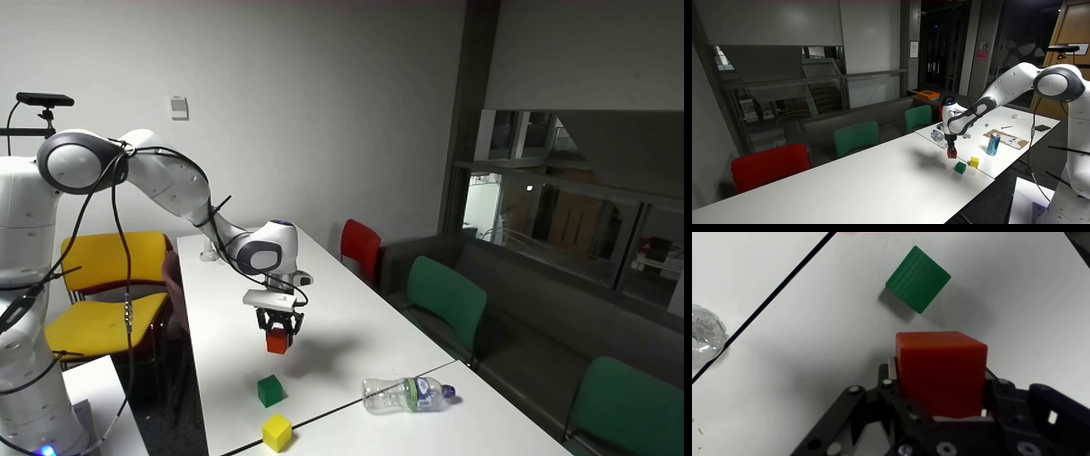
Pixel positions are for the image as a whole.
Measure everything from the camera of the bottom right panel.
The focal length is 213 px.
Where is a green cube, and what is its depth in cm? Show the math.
Position in the image: (919, 279)
Opposite edges: (901, 300), (933, 261)
Size in pixels = √((933 - 901)² + (300 - 261)²) = 50 px
Physical size ≈ 5.0 cm
Distance = focal length × physical size / size in pixels = 213 × 5.0 / 50 = 21.3 cm
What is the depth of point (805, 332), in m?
0.282
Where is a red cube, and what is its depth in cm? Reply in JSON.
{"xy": [941, 372], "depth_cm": 13.0}
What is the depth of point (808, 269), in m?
0.266
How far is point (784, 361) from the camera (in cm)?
29.0
